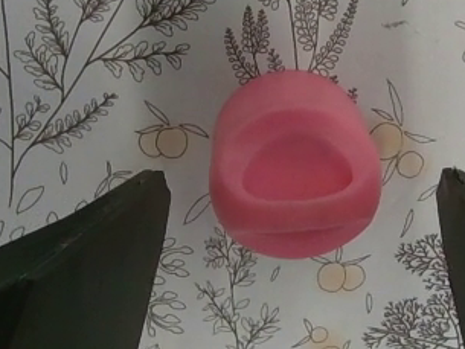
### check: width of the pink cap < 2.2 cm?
No.

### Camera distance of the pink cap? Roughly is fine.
Depth: 14 cm.

